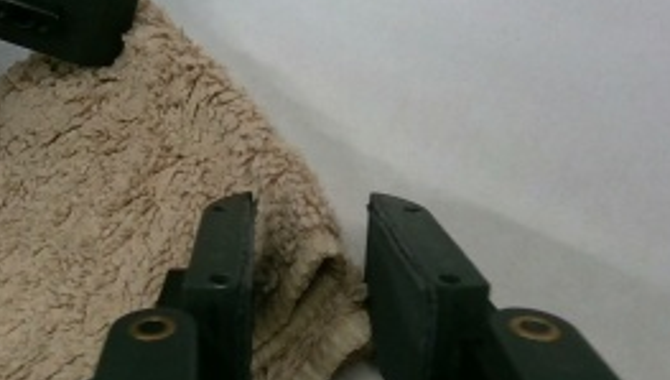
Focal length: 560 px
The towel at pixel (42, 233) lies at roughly 0.122 m from the camera.
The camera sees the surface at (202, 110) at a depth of 0.125 m.
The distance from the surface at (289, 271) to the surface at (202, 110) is 0.050 m.
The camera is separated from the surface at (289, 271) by 0.093 m.
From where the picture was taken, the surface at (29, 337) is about 0.101 m away.
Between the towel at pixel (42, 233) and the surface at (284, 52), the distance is 0.079 m.
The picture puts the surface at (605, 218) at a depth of 0.111 m.
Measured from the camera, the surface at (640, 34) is 0.129 m away.
